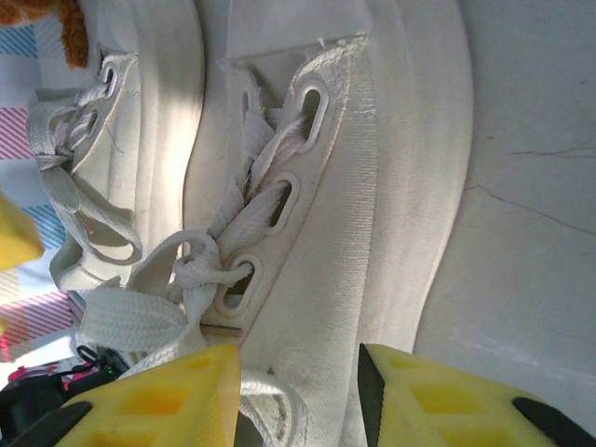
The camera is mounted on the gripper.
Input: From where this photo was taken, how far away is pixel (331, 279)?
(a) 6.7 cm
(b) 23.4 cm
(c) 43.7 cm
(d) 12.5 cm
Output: d
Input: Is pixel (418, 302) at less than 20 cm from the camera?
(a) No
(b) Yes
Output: b
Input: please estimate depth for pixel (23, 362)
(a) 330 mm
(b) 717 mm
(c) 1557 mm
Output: b
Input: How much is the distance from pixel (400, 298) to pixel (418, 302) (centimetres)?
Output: 1.7 cm.
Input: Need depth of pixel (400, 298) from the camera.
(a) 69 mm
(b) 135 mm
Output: b
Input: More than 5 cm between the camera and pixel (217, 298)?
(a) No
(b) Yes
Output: b
